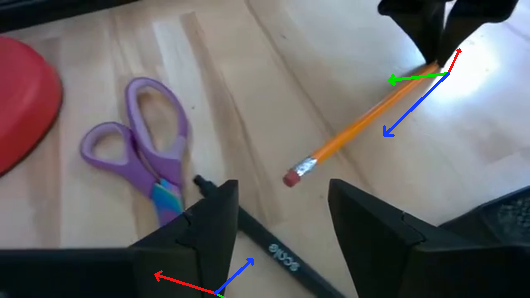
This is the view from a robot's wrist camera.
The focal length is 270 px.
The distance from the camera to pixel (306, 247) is 5.9 inches.
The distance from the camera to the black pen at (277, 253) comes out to 5.6 inches.
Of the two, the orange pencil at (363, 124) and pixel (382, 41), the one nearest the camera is the orange pencil at (363, 124).
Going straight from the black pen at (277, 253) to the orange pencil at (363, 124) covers 4.2 inches.
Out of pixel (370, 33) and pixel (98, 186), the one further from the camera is pixel (370, 33).
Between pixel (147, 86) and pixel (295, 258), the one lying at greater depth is pixel (147, 86).
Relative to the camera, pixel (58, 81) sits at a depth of 8.4 inches.
